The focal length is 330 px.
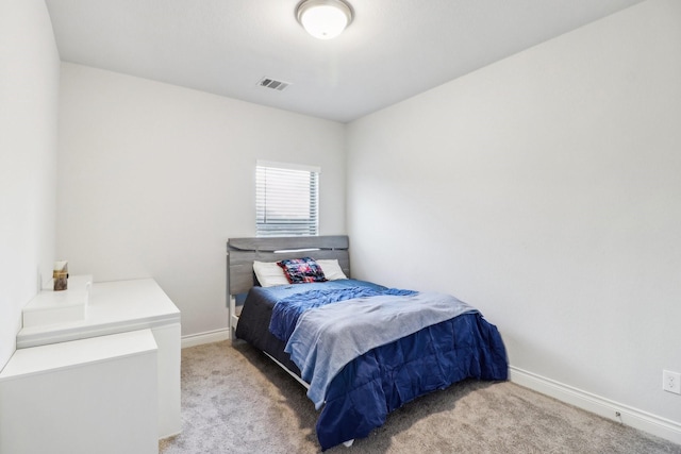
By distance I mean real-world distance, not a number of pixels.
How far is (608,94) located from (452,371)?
2104 millimetres

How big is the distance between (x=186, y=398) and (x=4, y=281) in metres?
1.41

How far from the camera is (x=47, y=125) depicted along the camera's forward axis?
2209 mm

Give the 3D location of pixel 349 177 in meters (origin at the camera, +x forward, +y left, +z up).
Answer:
(4.33, -0.12, 0.65)

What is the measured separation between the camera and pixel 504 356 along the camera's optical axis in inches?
103

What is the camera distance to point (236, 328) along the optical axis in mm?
3256

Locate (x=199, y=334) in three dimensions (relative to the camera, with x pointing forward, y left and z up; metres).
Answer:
(3.34, 1.41, -1.08)

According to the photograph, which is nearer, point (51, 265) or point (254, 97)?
point (51, 265)

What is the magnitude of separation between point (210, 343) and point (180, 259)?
899mm

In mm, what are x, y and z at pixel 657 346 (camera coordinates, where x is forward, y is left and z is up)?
(1957, -1860, -700)

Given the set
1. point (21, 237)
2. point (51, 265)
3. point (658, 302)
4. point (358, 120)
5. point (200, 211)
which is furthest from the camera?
point (358, 120)

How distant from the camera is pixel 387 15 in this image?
6.91 ft

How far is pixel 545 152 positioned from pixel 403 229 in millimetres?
1506

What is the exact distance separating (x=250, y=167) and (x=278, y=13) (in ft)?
5.89

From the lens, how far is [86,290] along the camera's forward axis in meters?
2.08

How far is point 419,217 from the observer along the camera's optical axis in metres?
3.38

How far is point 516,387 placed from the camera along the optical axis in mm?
2520

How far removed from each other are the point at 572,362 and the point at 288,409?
1961 mm

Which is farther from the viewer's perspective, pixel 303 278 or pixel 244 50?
pixel 303 278

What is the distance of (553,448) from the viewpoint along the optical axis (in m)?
1.82

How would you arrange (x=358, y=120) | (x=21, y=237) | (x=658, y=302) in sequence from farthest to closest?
(x=358, y=120), (x=658, y=302), (x=21, y=237)

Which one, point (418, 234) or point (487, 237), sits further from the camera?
point (418, 234)

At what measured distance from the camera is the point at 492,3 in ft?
6.55
